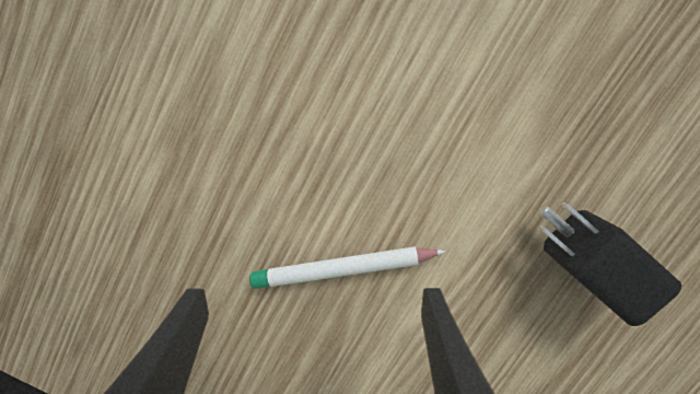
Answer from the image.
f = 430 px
Question: How far is it, along the gripper's heading, from the fingertips to the pen seen at column 340, row 267, in inches? Use a full sentence.
Answer: The pen seen at column 340, row 267 lies ahead of the gripper tips, along the gripper axis, by 2.3 inches.

Question: Question for the scene: gripper goes 2 inches ahead in its facing direction — is the plug seen at column 609, row 264 still beyond it?
Answer: nope

Question: Operator check: the plug seen at column 609, row 264 left or right of TCP? Use a full sentence.
Answer: Compared with the jaws, the plug seen at column 609, row 264 is off to the right.

Question: Q: lateral offset of the pen seen at column 340, row 267 from the end effector's fingertips. Measure in inches. Use a full sentence.
Answer: For the fingers to line up with the pen seen at column 340, row 267, the hand should shift 0.3 inches right.

